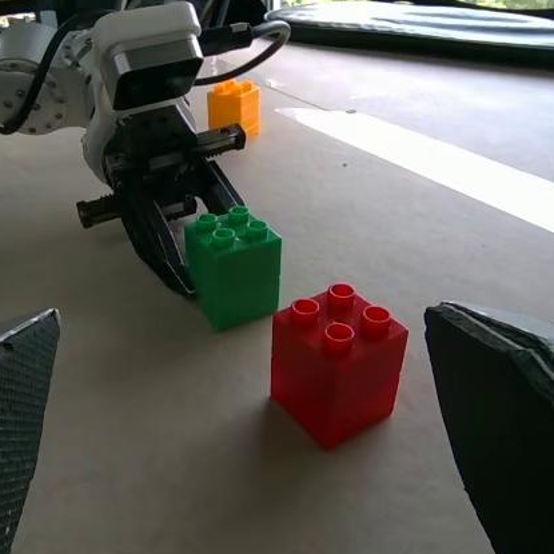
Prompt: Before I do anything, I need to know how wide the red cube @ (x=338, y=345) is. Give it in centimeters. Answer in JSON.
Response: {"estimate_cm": 5.1}

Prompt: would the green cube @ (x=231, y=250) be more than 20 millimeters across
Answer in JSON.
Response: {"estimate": true}

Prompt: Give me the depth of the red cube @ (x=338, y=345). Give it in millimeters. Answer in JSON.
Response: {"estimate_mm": 151}

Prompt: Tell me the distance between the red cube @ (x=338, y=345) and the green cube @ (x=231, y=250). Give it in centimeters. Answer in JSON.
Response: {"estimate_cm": 6.9}

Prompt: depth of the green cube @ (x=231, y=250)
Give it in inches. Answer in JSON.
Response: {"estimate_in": 8.2}

